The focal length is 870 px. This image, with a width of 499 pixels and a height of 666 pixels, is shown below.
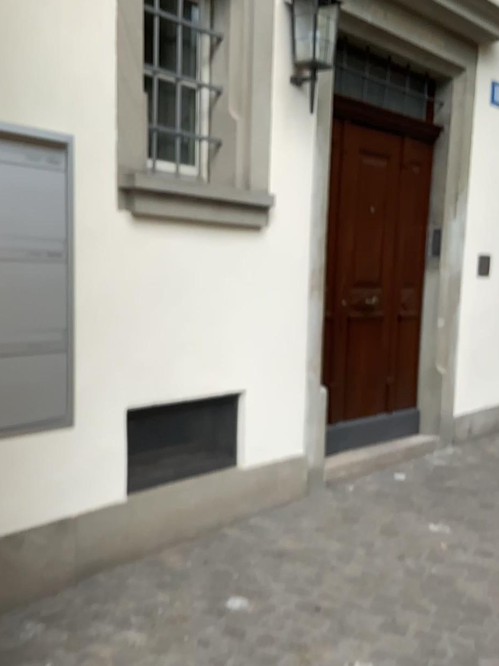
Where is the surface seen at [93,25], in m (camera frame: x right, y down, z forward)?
(-0.55, -1.08, 3.10)

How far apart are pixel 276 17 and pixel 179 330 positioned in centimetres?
152

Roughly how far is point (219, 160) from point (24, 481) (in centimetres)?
169

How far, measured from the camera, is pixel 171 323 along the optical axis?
358 cm

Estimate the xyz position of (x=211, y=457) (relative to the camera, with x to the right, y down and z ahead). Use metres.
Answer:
(-0.17, 0.55, 3.87)

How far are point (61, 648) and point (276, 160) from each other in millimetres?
2408

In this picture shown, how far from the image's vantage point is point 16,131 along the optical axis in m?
2.85

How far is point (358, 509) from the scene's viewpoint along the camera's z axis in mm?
4510

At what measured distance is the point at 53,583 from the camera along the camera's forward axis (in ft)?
10.2

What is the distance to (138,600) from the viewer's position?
10.2 feet

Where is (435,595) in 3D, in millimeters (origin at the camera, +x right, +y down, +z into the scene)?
(730, 1031, 3407)

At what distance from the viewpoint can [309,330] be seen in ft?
14.3

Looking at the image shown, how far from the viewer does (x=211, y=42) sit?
382 cm

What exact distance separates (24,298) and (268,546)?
63.1 inches

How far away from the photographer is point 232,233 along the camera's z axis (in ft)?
12.6

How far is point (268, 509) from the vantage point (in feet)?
14.0
